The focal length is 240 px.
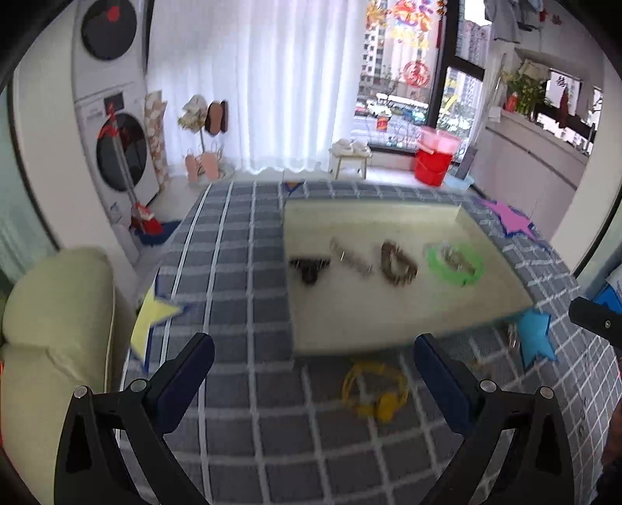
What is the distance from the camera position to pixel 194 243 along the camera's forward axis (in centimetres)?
28.4

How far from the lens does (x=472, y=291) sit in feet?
0.81

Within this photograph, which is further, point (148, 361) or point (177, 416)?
point (148, 361)

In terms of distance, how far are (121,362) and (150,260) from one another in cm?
86.1

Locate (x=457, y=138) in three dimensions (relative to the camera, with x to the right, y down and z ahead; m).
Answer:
(1.200, -1.061, 1.532)

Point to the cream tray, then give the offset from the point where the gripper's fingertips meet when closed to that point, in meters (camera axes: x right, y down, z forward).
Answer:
(389,323), offset (0.072, 0.020, 0.084)

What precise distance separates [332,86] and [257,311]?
5.654 feet

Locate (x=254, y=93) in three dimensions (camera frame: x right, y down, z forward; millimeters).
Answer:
(-412, -1208, 1330)

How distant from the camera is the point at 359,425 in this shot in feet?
0.50

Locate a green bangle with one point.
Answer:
[455,264]

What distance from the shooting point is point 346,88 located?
1.35 metres

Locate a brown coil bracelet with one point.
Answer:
(397, 264)

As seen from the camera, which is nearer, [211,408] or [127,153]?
[211,408]

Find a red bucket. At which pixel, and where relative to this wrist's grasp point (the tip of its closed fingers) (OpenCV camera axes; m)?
(434, 163), offset (0.962, -0.848, 1.489)

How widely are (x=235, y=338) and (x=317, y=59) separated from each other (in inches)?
69.67

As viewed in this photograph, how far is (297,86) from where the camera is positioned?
4.345ft

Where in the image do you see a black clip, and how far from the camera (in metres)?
[309, 268], 0.242 metres

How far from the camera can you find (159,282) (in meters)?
0.23

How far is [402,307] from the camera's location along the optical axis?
228mm

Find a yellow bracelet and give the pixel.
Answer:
[375,389]

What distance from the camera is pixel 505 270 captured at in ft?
0.82

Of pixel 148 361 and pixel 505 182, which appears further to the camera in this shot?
pixel 505 182

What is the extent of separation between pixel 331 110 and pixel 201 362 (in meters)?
1.82
